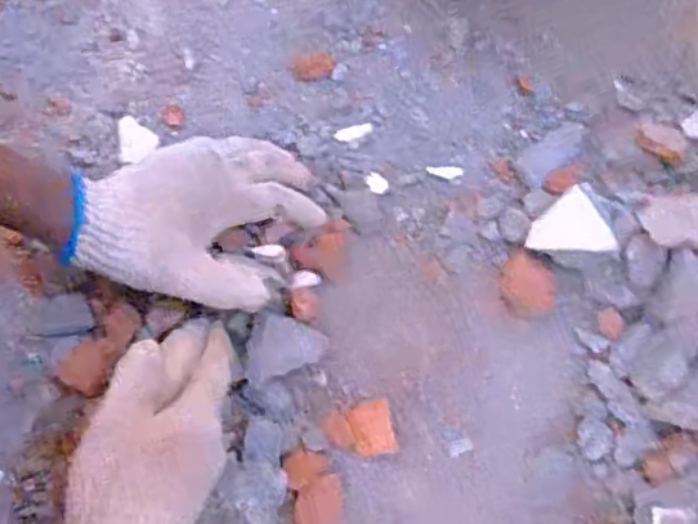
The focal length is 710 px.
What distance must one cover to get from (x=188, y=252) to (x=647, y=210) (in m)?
0.344

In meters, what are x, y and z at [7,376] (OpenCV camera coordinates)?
(-0.256, 0.086, 0.530)

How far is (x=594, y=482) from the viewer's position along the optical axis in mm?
555

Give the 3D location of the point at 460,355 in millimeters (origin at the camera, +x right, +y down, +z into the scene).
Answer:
(89, 75, 580)

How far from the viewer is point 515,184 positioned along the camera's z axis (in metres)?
0.597

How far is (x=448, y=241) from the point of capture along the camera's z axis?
0.585m

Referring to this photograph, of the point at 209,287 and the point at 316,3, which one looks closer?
the point at 209,287

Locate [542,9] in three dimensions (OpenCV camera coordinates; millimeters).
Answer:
(175, -228, 645)

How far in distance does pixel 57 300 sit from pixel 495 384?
345mm

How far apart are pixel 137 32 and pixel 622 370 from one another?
48.0 cm

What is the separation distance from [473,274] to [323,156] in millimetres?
155

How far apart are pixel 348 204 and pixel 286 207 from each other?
0.251 feet

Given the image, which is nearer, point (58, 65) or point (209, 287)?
point (209, 287)

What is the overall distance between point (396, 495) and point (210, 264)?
0.230m

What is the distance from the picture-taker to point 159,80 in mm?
590

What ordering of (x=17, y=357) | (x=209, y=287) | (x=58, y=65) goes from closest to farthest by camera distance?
(x=209, y=287), (x=17, y=357), (x=58, y=65)

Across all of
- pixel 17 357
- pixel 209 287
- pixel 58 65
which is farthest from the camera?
pixel 58 65

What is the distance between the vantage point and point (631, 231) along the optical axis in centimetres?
55.0

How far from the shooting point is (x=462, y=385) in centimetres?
57.6

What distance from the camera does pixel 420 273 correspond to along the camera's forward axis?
0.584 m

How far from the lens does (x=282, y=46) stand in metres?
0.608

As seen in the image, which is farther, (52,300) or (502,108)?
(502,108)

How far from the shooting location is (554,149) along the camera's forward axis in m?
0.604
